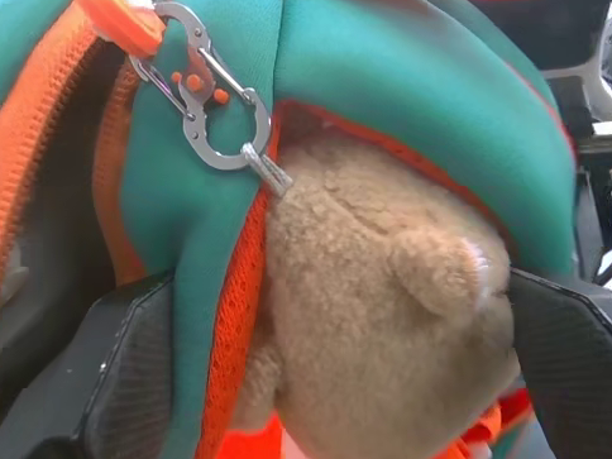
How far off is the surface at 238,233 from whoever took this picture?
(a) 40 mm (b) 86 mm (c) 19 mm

b

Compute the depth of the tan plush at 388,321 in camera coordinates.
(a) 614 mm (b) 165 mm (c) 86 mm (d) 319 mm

c

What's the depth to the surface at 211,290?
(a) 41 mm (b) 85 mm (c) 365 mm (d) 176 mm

b

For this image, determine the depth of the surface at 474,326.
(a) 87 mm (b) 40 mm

a

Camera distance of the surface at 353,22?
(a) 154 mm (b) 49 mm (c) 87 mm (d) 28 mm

c

